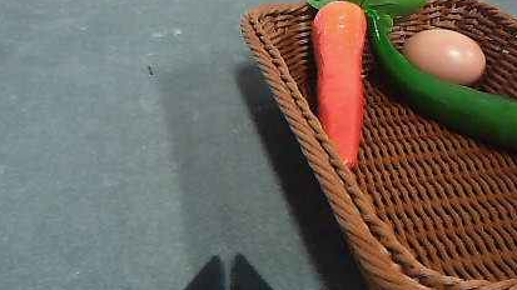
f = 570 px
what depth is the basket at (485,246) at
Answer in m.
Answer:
Roughly 0.287 m
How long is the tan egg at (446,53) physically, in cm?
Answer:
Roughly 5.6 cm
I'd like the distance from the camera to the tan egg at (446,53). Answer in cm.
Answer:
Roughly 40.4 cm
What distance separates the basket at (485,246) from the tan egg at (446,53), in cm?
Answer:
Roughly 16.6 cm
